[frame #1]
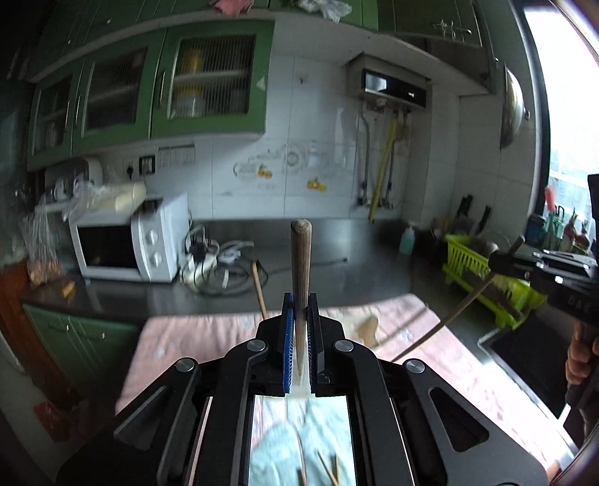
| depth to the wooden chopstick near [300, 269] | 4 inches |
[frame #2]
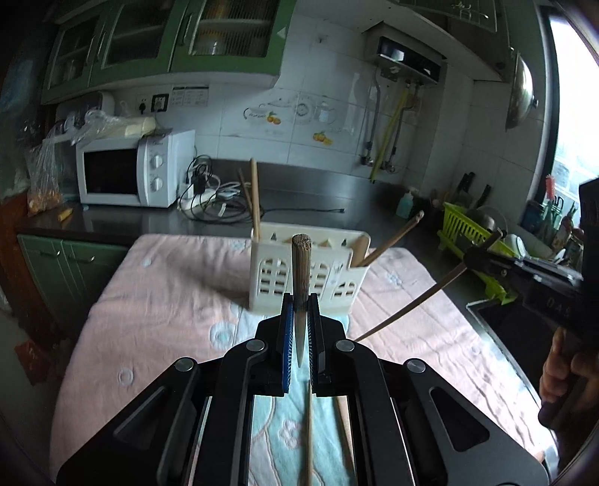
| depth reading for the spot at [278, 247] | 12 inches |
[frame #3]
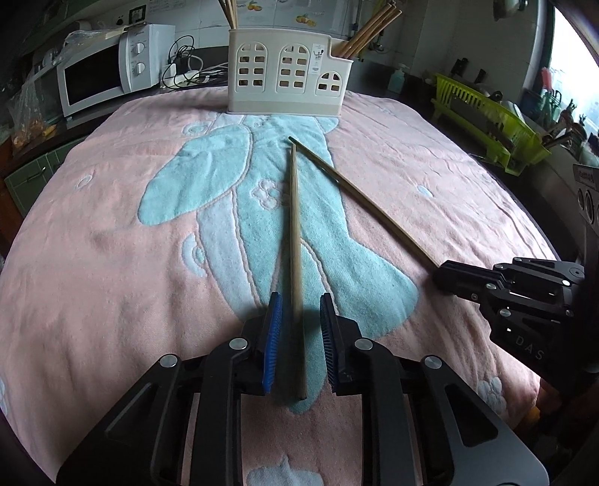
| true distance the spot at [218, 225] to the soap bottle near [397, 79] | 45 inches |
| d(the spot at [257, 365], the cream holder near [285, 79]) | 14 inches |
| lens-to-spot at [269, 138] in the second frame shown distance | 38 inches |
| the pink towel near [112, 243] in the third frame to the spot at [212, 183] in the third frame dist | 4 inches |
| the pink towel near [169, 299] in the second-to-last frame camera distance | 14 inches |
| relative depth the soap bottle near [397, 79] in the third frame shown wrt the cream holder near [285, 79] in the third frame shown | 21 inches |
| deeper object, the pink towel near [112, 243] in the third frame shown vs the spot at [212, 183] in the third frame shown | the spot at [212, 183] in the third frame shown |
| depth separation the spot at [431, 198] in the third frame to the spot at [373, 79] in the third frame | 29 inches |
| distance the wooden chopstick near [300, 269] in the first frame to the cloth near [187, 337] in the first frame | 19 inches |
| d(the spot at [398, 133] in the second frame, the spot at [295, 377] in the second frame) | 45 inches |
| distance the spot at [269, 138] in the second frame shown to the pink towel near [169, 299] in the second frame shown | 33 inches |
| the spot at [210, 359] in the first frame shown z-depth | 16 inches |
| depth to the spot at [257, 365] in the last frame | 3 inches |
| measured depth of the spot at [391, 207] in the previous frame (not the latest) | 47 inches |
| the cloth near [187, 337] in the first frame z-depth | 18 inches |
